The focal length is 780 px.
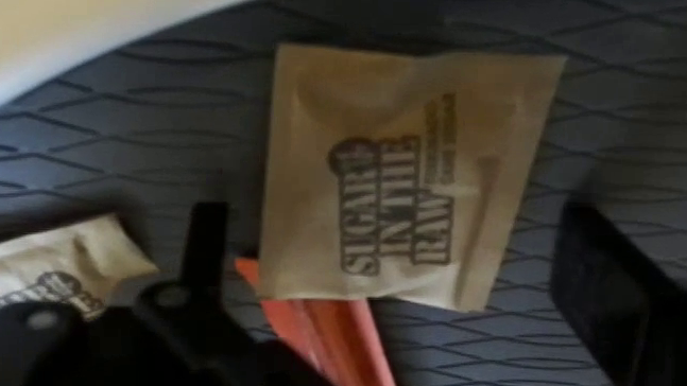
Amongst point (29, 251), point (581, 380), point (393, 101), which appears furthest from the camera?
point (581, 380)

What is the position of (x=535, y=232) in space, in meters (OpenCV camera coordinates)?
(0.039, 0.008, 0.170)

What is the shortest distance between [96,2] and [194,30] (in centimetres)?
1.7

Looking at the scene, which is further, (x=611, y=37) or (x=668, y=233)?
(x=668, y=233)

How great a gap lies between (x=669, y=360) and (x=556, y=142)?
5.5 centimetres

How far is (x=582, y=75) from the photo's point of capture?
0.141m

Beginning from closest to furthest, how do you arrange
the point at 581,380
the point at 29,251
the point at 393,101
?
the point at 393,101, the point at 29,251, the point at 581,380

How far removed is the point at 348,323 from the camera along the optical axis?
0.617ft

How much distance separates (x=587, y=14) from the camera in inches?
5.23

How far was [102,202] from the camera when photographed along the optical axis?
0.521 ft

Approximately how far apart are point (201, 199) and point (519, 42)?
0.230 ft

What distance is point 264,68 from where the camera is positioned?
138mm

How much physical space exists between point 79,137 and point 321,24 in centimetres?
5.3

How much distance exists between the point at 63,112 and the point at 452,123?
0.241ft

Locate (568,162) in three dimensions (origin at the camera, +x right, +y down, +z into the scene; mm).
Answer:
(43, -6, 156)

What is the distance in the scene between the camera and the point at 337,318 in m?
0.186

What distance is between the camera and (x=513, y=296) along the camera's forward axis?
0.186 m

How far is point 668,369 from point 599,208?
0.064 m

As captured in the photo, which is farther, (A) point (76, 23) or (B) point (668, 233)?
(B) point (668, 233)

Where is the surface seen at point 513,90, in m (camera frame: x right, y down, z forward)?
(0.030, -0.018, 0.143)

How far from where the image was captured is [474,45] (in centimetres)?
13.5

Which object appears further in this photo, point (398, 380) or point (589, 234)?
point (398, 380)

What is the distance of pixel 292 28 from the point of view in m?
0.131
